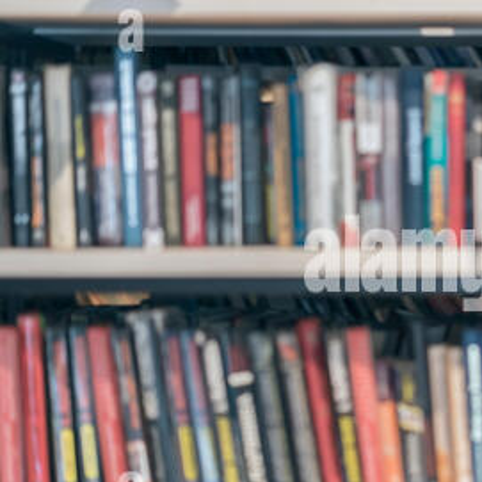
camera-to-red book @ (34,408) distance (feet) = 6
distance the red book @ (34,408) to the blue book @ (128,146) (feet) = 1
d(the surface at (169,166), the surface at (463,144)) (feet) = 1
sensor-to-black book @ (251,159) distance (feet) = 6
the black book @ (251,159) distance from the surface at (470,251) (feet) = 1
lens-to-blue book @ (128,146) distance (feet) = 6
